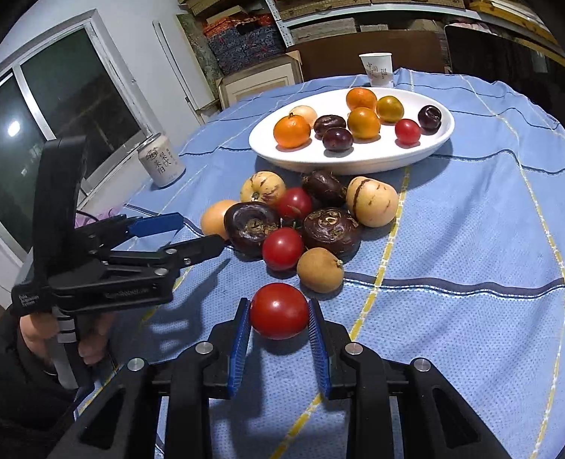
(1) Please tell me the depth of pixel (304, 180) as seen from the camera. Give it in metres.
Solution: 0.180 m
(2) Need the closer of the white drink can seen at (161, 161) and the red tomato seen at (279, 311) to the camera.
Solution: The red tomato
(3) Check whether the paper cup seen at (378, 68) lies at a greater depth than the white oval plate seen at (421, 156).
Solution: Yes
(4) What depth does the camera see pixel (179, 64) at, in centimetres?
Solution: 115.6 cm
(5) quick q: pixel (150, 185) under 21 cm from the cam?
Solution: No
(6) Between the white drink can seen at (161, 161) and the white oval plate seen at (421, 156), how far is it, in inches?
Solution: 14.8 in
